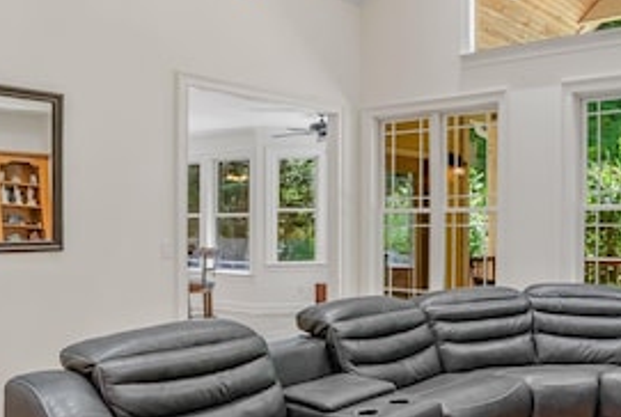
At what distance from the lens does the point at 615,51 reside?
4.91 metres

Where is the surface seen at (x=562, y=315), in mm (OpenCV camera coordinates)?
(1643, 696, 4369)

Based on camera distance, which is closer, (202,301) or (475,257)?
(475,257)

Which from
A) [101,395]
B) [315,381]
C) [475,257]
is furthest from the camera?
[475,257]

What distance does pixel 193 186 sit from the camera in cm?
1100

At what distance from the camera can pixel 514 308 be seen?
4.43 m

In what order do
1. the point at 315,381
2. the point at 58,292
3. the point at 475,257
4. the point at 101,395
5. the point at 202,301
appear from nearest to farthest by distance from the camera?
the point at 101,395 → the point at 315,381 → the point at 58,292 → the point at 475,257 → the point at 202,301

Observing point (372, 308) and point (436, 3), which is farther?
point (436, 3)

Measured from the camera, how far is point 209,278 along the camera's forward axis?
991cm

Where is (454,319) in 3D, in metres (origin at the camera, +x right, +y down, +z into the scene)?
(0.90, 0.69, 4.27)

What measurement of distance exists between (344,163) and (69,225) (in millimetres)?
2608

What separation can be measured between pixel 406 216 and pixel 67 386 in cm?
414

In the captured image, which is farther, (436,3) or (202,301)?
(202,301)

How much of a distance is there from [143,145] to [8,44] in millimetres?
995

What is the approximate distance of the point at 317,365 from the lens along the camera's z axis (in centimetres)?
360

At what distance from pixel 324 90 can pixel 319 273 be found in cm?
367

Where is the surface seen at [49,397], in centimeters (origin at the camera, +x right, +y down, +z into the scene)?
(-84, 64, 259)

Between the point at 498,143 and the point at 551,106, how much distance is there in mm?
550

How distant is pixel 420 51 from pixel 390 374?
135 inches

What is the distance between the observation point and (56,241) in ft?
15.4

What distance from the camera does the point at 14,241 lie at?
454 centimetres

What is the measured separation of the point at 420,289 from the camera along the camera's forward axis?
20.7ft

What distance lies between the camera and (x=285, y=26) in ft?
19.9
